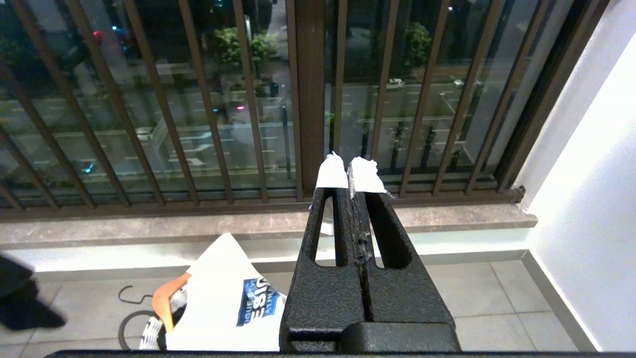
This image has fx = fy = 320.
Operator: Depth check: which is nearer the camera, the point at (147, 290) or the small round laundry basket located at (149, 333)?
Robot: The small round laundry basket located at (149, 333)
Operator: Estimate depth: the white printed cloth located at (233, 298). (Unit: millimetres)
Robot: 896 mm
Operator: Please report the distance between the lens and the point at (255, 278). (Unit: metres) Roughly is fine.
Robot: 0.92 m
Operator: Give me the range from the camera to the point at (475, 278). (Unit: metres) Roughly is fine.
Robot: 1.29 m
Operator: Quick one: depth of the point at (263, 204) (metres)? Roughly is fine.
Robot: 1.17 m
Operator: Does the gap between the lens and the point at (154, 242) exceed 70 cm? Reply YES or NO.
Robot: YES
